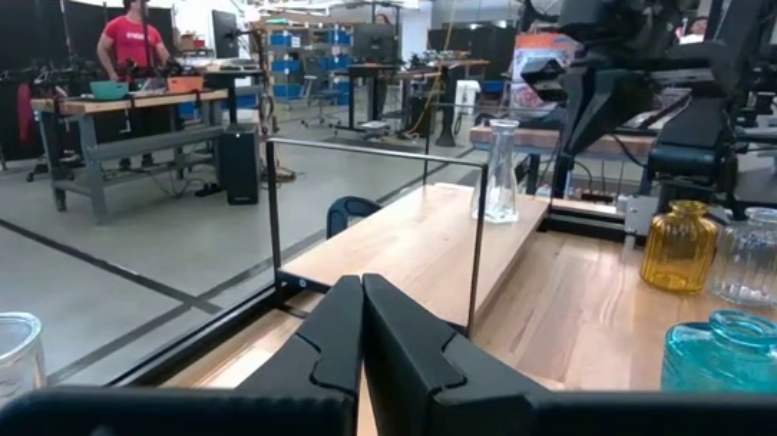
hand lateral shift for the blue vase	23.7 cm right.
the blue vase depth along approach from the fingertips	14.3 cm.
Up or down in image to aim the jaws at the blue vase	Down.
